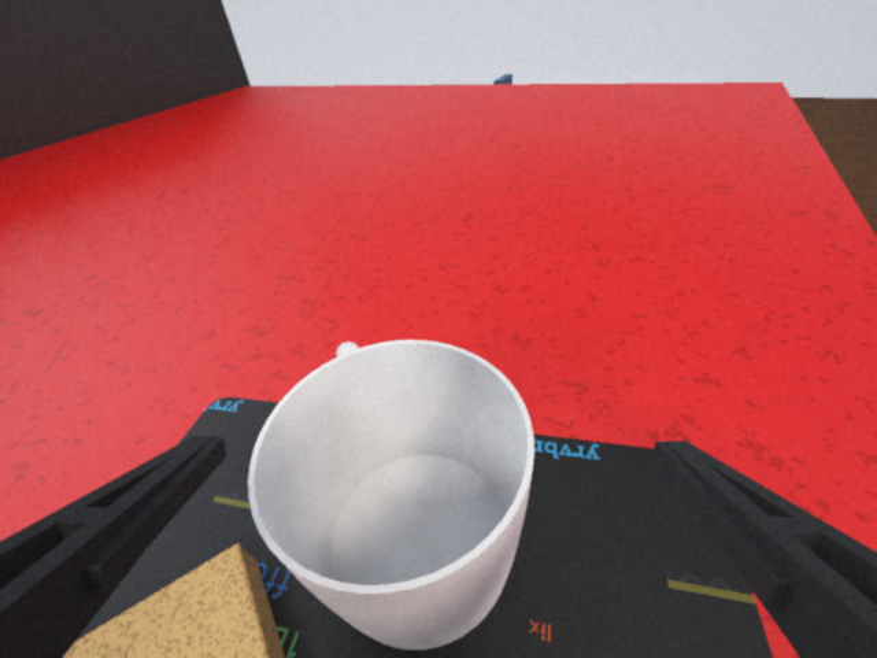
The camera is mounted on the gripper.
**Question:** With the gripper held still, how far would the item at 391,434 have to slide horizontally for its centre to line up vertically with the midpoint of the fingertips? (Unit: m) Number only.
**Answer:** 0.03

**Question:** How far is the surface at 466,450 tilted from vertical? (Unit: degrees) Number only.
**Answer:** 5

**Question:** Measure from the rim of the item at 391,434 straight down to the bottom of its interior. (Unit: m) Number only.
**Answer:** 0.07

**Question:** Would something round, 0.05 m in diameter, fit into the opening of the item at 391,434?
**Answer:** Yes

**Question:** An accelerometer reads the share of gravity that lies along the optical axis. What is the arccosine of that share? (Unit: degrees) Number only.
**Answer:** 49

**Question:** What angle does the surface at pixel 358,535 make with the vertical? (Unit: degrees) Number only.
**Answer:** 90

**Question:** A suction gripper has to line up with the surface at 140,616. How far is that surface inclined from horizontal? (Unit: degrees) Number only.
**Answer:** 0

